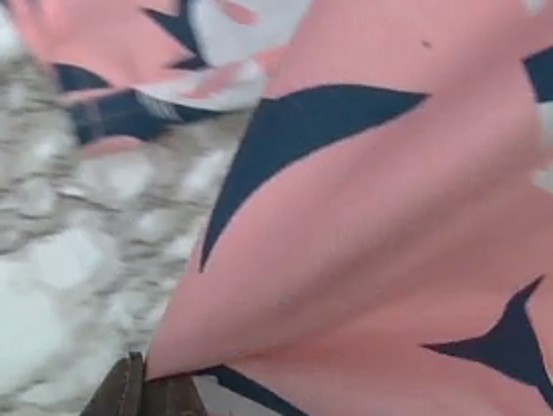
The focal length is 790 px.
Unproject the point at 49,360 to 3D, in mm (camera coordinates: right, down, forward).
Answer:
(-95, 64, 319)

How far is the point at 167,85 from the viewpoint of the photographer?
0.298 metres

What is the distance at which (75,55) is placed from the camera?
11.92 inches

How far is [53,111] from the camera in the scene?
307mm

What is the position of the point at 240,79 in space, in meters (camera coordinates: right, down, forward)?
(-0.014, -0.047, 0.293)

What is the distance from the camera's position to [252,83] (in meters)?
0.293

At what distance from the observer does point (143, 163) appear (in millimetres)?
303

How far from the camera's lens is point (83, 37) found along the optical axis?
0.301 m

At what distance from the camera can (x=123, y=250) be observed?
1.011 feet

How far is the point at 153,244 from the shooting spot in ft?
1.003

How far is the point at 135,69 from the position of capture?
0.982 ft

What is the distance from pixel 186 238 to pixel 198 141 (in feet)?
0.122

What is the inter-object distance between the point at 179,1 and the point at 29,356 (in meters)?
0.157

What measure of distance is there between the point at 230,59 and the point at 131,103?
0.041 metres

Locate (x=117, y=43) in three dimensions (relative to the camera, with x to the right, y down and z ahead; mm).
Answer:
(-60, -62, 300)
